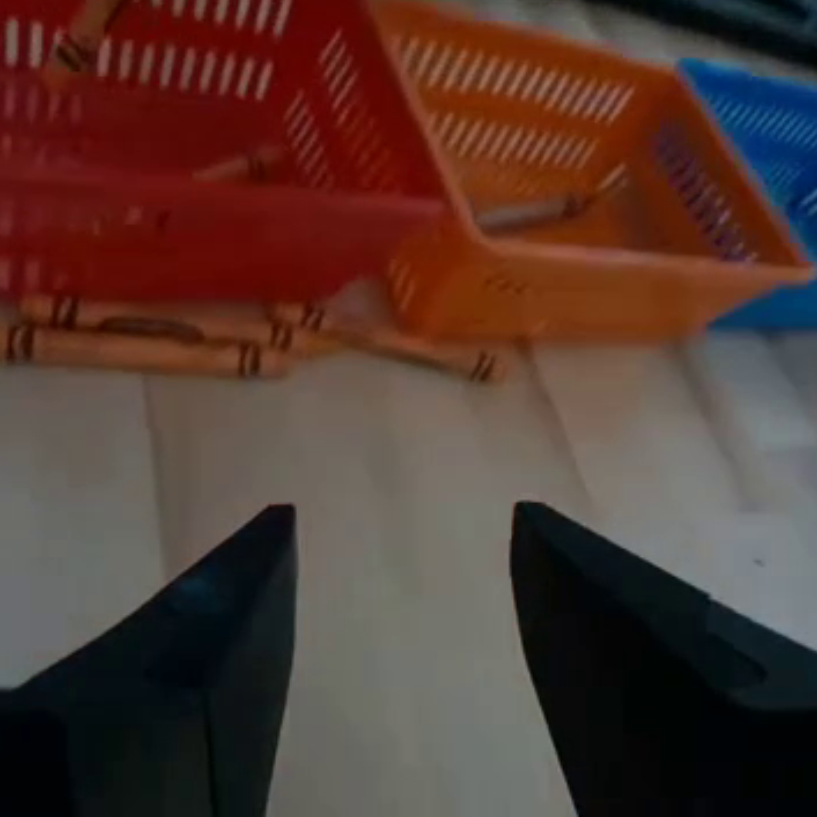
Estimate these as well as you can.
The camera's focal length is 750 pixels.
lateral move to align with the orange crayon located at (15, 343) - Left: 9 cm.
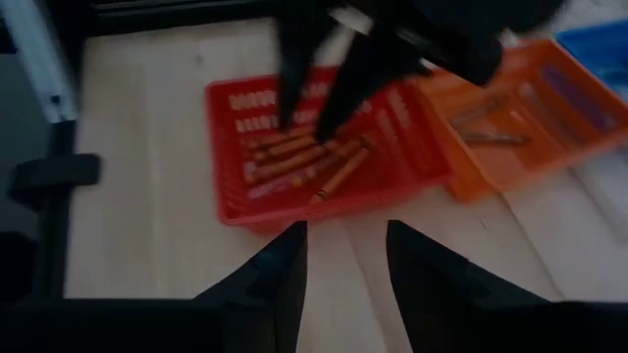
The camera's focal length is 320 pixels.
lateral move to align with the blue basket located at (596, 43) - Right: 27 cm.
